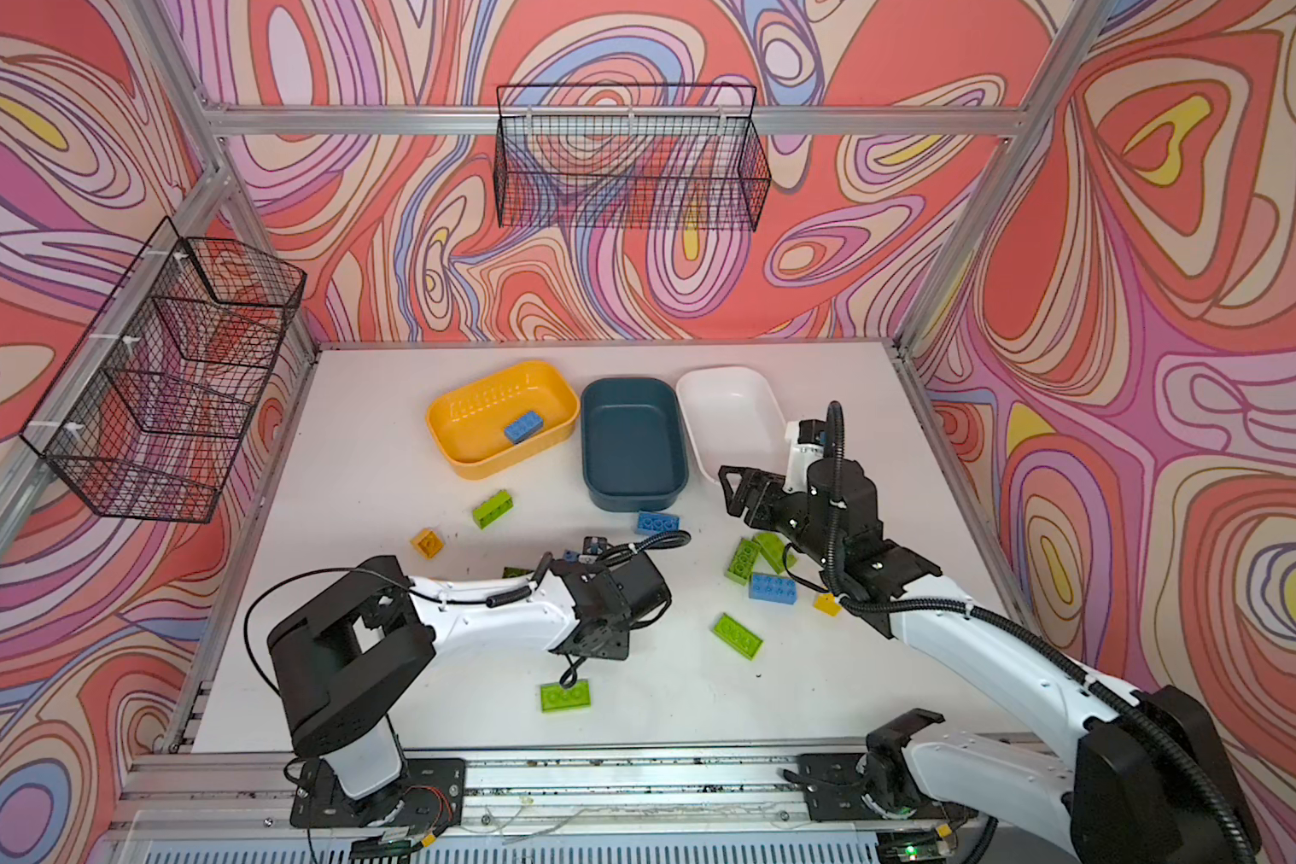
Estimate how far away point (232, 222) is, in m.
1.027
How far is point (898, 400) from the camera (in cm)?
117.6
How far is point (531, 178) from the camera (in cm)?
103.7
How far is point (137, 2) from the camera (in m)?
0.787
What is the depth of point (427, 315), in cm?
123.7
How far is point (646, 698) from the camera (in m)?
0.815
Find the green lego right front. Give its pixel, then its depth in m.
(744, 640), 0.863 m
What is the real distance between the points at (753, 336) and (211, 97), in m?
1.013
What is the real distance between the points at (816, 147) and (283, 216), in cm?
88.1
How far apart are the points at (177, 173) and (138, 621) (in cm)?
61.0
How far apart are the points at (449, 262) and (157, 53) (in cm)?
49.6
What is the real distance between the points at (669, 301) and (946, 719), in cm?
80.3
